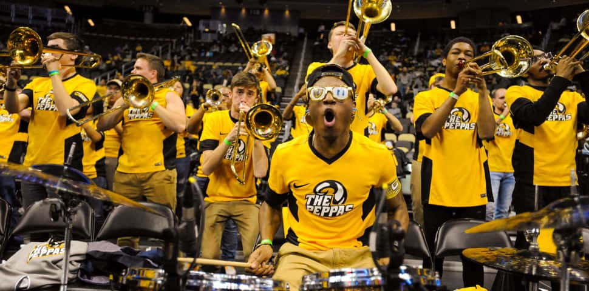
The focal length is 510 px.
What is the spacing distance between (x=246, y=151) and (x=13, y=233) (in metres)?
1.66

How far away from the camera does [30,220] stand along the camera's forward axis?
333 centimetres

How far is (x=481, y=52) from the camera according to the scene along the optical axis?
1930cm

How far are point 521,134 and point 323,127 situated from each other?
6.62 ft

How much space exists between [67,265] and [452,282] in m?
3.31

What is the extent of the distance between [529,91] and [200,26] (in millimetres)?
24311

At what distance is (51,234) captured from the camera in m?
3.69

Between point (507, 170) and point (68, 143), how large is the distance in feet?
14.3

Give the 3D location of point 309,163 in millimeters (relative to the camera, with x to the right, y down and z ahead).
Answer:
(81, 94, 2691)

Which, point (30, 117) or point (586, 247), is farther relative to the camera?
point (30, 117)

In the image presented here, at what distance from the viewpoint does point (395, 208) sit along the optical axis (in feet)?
9.15

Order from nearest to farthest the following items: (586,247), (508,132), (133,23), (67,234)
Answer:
(67,234) → (586,247) → (508,132) → (133,23)

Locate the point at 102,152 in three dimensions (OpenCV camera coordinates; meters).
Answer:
(-2.02, 0.07, 5.38)

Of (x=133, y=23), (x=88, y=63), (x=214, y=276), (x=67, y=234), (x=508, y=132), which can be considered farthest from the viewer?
(x=133, y=23)

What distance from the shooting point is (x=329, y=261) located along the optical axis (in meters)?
2.57

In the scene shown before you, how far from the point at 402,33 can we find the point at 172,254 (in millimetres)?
24840

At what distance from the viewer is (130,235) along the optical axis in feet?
11.1

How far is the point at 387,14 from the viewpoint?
3943 millimetres

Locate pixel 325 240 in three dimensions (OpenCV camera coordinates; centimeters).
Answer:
(16, 49, 265)

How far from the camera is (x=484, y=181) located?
11.9ft

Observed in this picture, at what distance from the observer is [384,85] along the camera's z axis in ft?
12.0

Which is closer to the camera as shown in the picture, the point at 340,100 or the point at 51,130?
the point at 340,100

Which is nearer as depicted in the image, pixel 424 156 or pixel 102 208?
pixel 424 156
